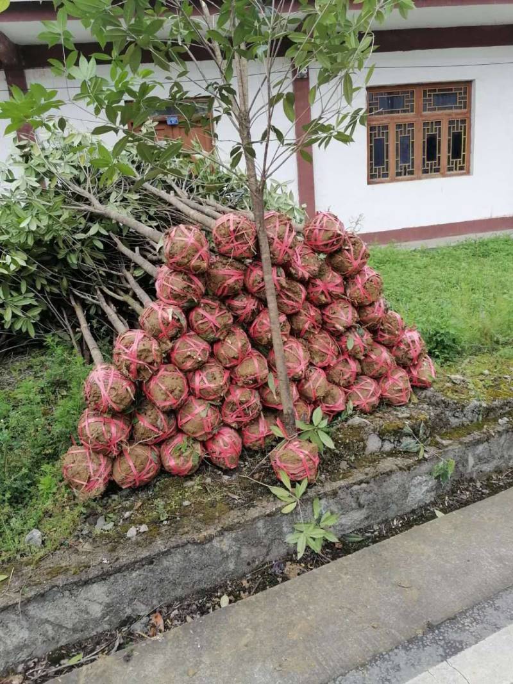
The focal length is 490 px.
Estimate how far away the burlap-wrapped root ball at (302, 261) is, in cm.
260.7
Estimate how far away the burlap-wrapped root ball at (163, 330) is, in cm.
232.8
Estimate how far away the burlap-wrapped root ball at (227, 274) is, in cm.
244.1
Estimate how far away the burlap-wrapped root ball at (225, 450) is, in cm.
246.1
